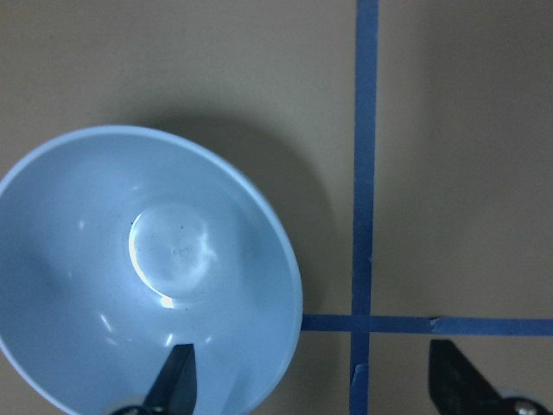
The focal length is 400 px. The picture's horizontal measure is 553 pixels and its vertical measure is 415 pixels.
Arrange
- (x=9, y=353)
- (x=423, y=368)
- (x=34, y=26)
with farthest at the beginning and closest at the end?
(x=423, y=368)
(x=34, y=26)
(x=9, y=353)

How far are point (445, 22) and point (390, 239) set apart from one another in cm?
10.0

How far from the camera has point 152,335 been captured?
21.0 cm

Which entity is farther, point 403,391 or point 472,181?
point 403,391

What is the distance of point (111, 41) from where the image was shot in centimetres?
18.9

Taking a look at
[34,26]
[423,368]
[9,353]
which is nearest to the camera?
[9,353]

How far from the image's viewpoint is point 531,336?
0.202m

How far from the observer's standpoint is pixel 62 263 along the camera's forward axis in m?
0.191

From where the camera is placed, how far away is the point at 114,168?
0.583 feet

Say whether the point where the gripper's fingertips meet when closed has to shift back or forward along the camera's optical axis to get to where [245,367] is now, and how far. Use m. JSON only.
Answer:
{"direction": "forward", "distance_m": 0.027}

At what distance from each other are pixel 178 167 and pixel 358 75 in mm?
91

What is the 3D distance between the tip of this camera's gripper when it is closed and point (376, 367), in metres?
0.073

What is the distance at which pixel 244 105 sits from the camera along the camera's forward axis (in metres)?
0.190

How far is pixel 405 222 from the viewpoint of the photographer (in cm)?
19.3

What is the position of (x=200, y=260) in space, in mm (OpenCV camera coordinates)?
(-41, 28, 208)

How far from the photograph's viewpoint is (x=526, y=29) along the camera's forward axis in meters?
0.170

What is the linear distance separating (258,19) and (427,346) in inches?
7.13

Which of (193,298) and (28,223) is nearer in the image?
(28,223)

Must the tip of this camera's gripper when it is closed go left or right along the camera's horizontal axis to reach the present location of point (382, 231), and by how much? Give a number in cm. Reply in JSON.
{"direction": "right", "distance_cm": 3.8}

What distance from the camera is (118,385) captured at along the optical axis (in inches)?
7.61

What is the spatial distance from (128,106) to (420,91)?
0.139 meters

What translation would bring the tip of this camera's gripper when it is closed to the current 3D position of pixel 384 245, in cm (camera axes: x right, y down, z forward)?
(4.0, -3.9, 3.7)

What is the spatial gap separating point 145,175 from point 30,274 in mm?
67

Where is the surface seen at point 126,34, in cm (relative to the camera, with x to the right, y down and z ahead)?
(-7.2, -8.1, 18.8)

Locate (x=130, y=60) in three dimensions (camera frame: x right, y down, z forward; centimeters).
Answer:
(-7.2, -7.0, 19.1)

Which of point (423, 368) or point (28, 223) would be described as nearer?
point (28, 223)

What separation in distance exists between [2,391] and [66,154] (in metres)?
0.190
